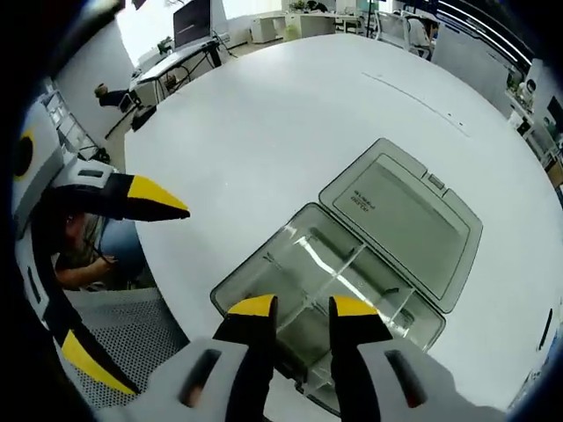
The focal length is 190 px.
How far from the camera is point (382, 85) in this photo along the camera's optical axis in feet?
1.032

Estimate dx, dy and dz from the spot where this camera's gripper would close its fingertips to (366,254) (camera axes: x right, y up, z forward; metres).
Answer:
(0.047, 0.022, 0.017)

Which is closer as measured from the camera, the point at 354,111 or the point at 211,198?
the point at 211,198

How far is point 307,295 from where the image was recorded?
0.162 m

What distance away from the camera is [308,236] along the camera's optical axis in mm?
185

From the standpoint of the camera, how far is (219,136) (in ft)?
0.878

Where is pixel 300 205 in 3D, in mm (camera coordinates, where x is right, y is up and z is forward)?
(4, 10, 202)

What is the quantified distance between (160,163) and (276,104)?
0.238 meters

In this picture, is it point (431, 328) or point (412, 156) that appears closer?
point (431, 328)

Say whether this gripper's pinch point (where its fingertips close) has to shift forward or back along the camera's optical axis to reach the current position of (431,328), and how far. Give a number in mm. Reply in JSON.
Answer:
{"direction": "back", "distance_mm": 25}

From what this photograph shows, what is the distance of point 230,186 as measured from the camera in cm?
22.1

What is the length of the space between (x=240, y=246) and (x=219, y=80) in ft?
1.589

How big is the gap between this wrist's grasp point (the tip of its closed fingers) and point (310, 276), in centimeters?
4.2

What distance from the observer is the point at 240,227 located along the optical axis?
197 mm

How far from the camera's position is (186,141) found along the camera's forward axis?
27.5 centimetres

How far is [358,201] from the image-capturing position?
0.162 m

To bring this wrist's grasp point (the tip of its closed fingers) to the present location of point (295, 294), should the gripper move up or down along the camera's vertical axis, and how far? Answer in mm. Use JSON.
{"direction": "down", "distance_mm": 19}

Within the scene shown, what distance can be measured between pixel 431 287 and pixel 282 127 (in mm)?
276

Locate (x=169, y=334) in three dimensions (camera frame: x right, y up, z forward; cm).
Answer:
(-14.8, -14.0, 14.4)

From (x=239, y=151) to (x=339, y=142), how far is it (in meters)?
0.140

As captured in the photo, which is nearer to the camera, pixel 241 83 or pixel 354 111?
pixel 354 111

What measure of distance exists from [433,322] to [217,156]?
324 millimetres

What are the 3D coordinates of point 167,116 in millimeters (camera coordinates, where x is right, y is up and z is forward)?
(-330, 251, 341)

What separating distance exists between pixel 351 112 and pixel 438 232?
229mm

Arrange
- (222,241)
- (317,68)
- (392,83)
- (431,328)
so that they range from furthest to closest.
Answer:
(317,68) → (392,83) → (222,241) → (431,328)

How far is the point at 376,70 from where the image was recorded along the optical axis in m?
0.357

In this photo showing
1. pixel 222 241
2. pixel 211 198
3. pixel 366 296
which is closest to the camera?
pixel 366 296
